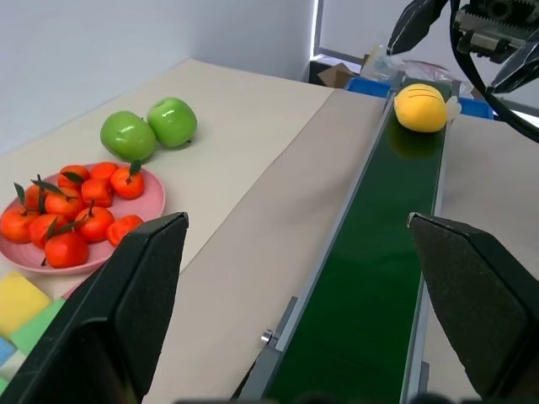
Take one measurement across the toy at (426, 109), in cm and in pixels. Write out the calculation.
Real size ≈ 6.8 cm
Opposite edges: (426, 84), (426, 132)
Apparent size = 132 - 84 = 48 px
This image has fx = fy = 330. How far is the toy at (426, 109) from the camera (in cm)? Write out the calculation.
Depth = focal length × real size / apparent size = 330 × 6.8 / 48 = 46.8 cm
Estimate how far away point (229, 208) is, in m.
0.430
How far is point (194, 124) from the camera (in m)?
0.524
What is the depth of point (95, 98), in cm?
63.7
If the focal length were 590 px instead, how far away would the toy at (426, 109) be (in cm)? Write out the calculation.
Depth = focal length × real size / apparent size = 590 × 6.8 / 48 = 83.6 cm
